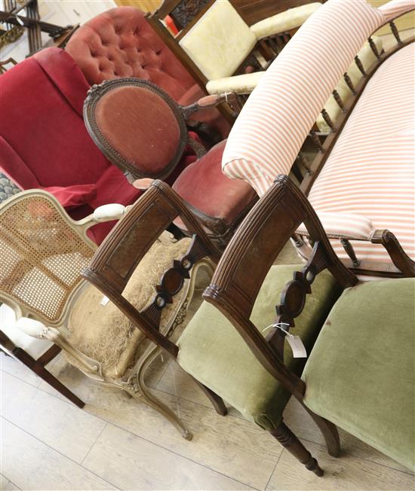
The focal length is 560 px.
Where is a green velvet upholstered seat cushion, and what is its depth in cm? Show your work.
Location: (238, 360)
Opposite edges: (210, 388), (328, 272)
Apparent size = √((328 - 210)² + (388 - 272)²) = 165 px
True size ≈ 44.0 cm
Depth = focal length · true size / apparent size = 560 · 44.0 / 165 = 149.3 cm
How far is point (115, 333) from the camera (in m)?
1.756
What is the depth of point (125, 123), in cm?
213.4
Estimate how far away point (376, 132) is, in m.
1.828
